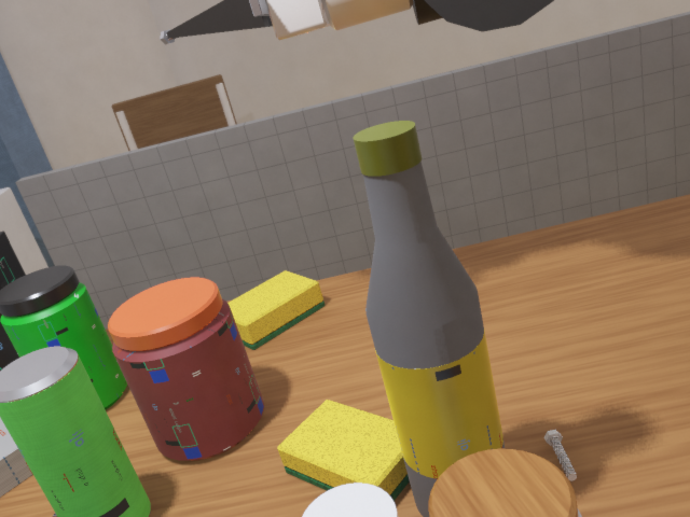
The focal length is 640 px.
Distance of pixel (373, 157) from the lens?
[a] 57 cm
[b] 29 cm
[b]
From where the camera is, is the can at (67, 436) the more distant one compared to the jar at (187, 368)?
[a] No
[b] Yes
[a]
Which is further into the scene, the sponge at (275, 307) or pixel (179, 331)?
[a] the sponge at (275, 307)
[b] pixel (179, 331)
[a]
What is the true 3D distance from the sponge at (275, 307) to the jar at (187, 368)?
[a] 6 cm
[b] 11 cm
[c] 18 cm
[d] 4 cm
[c]
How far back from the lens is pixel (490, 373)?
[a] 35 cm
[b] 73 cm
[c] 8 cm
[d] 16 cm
[a]
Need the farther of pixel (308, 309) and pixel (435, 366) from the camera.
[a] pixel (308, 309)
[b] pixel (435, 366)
[a]
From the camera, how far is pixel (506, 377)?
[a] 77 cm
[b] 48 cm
[b]
